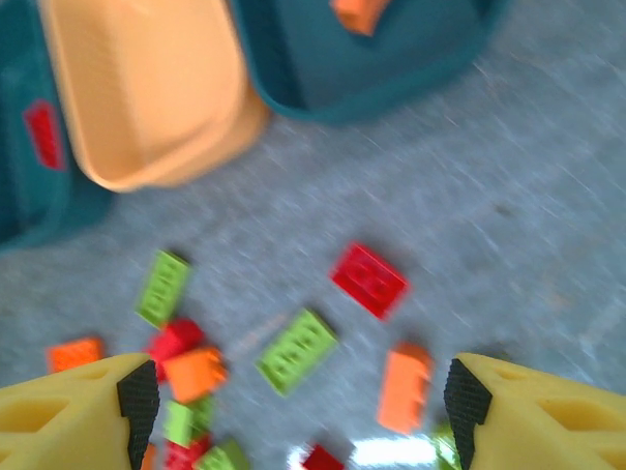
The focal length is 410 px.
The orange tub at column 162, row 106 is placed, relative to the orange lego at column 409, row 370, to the left in this shot.
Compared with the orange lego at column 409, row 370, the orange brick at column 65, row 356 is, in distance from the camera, farther.
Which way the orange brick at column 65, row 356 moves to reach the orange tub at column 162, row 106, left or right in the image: right.
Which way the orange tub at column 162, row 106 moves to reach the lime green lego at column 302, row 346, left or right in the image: right.
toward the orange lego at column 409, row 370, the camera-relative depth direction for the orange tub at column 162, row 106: closer
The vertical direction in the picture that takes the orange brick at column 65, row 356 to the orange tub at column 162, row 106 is up.
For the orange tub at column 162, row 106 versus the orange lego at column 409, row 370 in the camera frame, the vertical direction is up.
